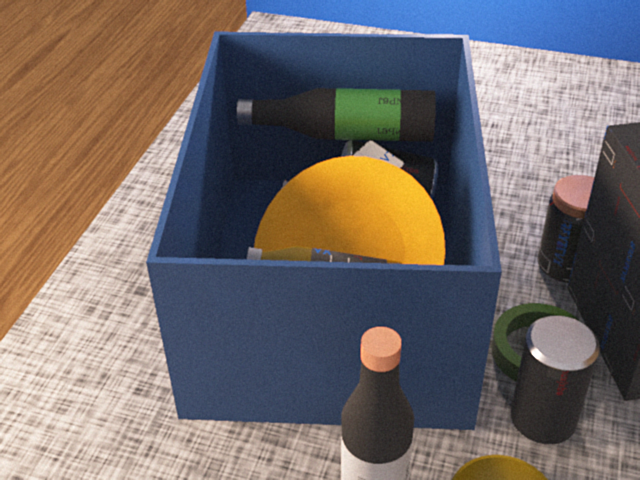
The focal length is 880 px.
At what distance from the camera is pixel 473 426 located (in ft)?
2.860

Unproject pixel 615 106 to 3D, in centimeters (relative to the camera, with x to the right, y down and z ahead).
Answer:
(44.0, -19.9, 130.2)

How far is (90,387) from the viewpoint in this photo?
92.4 centimetres

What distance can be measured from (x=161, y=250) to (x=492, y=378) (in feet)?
1.253

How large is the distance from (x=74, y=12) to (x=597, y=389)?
2.775 meters

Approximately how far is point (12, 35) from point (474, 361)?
8.946 ft

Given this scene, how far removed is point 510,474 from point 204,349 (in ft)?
1.019

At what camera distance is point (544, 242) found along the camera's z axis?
3.331ft

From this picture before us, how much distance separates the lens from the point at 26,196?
241.5 centimetres

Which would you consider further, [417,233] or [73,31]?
[73,31]

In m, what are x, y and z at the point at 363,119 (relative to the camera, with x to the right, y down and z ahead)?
(0.050, -0.139, 1.009)

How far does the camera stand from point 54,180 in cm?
246.7

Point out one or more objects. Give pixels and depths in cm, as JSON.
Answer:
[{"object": "can", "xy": [553, 379], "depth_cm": 79.3}]

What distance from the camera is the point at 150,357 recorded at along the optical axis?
3.129ft

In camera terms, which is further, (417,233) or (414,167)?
(414,167)

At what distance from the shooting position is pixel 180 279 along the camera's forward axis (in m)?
0.756

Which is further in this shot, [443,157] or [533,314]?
[443,157]

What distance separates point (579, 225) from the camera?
3.156 ft
